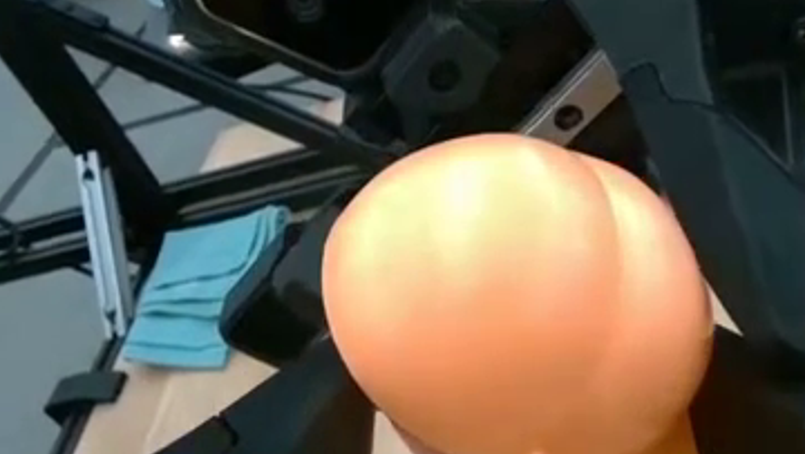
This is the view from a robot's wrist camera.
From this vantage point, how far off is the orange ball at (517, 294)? It's about 79 mm away.
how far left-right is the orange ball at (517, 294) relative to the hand It comes to 6 mm to the left.
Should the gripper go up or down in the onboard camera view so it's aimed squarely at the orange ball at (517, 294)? Nudge it up.
